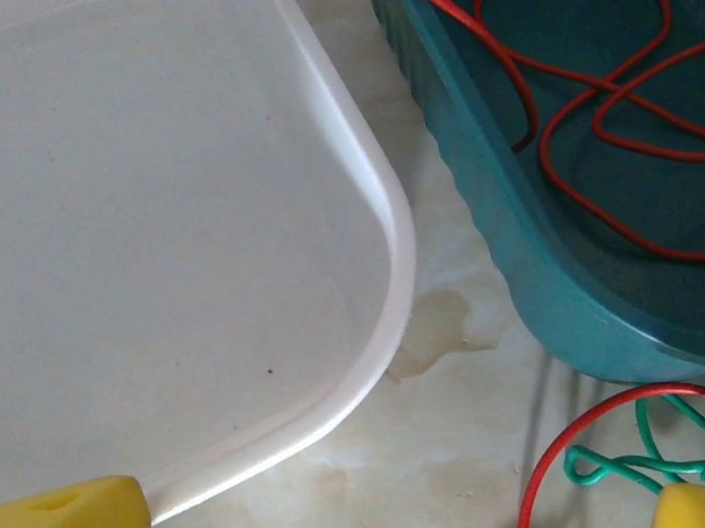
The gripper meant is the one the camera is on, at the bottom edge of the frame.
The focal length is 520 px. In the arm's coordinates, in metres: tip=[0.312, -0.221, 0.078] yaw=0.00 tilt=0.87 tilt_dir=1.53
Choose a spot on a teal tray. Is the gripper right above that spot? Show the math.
Teal tray: pixel (625, 315)
Where the gripper would land: (390, 523)
Error right in the picture ≈ 0.048 m
Error up in the picture ≈ 0.039 m
Picture right, in the arm's axes = (cos(yaw), sin(yaw)) = (cos(0.00), sin(0.00)) = (1.000, 0.000)
Picture up, in the arm's axes = (-sin(yaw), cos(yaw)) = (0.000, 1.000)
Move = error right * picture right + error up * picture up = 0.048 * (1.000, 0.000) + 0.039 * (0.000, 1.000) = (0.048, 0.039) m
Goal = tip + move = (0.312, -0.221) + (0.048, 0.039) = (0.360, -0.182) m
Distance to move = sqrt(0.048^2 + 0.039^2) = 0.062 m
Lined up (within 0.02 m)? 0.062 >= 0.02, so no
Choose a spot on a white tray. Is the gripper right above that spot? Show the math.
White tray: pixel (198, 231)
Where the gripper would land: (390, 523)
Error right in the picture ≈ -0.071 m
Error up in the picture ≈ 0.099 m
Picture right, in the arm's axes = (cos(yaw), sin(yaw)) = (cos(0.00), sin(0.00)) = (1.000, 0.000)
Picture up, in the arm's axes = (-sin(yaw), cos(yaw)) = (0.000, 1.000)
Move = error right * picture right + error up * picture up = -0.071 * (1.000, 0.000) + 0.099 * (0.000, 1.000) = (-0.071, 0.099) m
Goal = tip + move = (0.312, -0.221) + (-0.071, 0.099) = (0.241, -0.122) m
Distance to move = sqrt((-0.071)^2 + 0.099^2) = 0.122 m
Lined up (within 0.02 m)? 0.122 >= 0.02, so no
